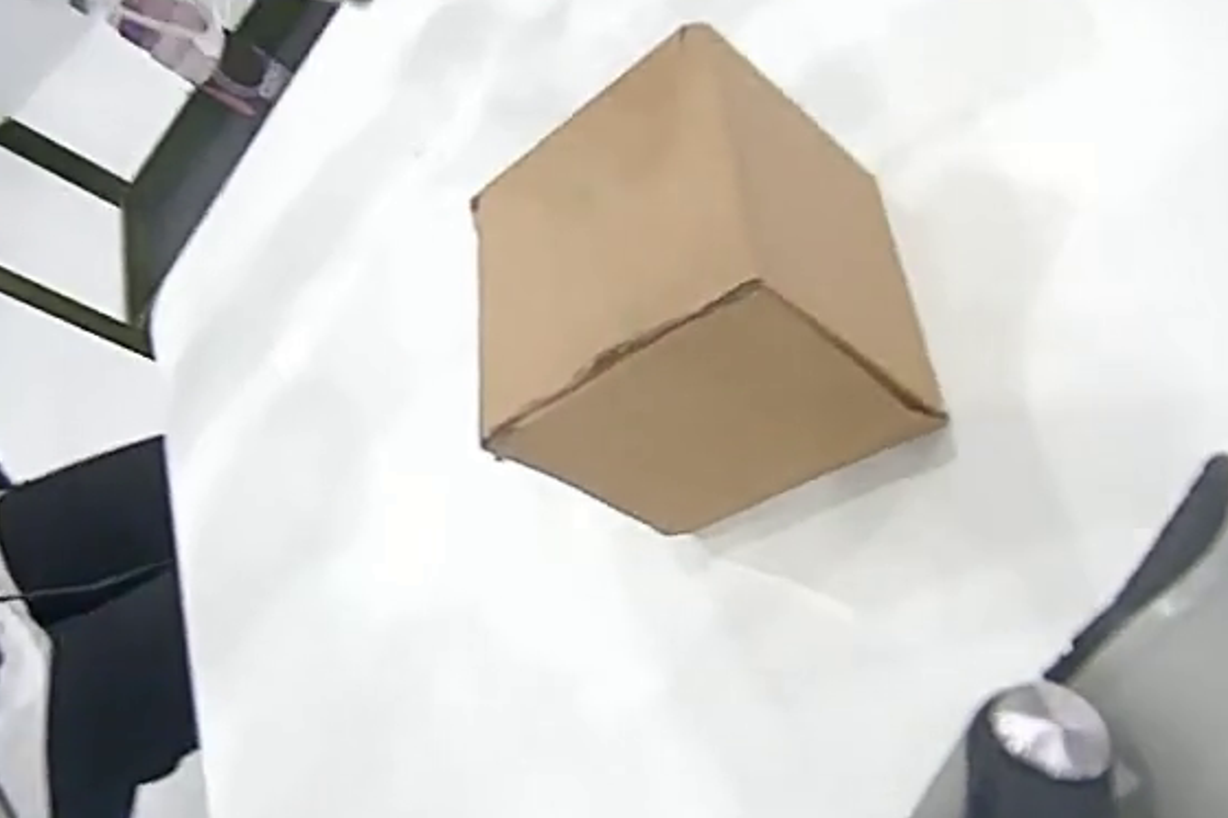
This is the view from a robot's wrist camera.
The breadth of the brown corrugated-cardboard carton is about 114mm.
